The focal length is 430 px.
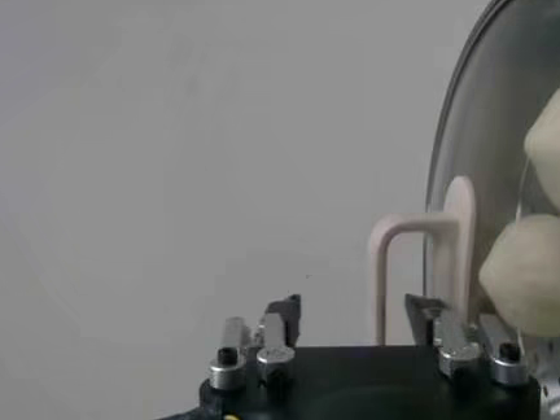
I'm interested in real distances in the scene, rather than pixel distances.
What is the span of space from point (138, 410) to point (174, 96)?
0.389 meters

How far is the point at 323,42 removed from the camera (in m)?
0.483

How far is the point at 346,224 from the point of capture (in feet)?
1.661

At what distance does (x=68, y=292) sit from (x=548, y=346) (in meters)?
0.522

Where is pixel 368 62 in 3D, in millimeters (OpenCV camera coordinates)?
(102, -168, 480)

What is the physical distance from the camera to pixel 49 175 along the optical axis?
542mm

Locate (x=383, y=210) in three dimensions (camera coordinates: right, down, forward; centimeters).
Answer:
(12.4, 0.1, 50.1)

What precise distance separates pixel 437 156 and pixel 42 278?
0.491 m

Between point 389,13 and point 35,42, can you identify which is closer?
point 389,13

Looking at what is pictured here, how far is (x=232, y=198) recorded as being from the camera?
1.697 ft

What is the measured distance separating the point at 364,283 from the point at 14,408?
467 millimetres

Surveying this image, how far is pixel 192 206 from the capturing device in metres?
0.524

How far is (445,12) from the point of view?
0.461 m

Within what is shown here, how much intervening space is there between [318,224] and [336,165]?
0.074 m

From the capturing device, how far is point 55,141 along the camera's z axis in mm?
537

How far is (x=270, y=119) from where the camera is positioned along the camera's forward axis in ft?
1.645

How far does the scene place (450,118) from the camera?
0.285 meters

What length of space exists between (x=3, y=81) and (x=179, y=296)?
324mm

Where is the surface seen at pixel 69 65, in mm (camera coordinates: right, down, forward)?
(-242, -168, 525)

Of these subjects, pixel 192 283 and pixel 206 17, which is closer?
pixel 206 17
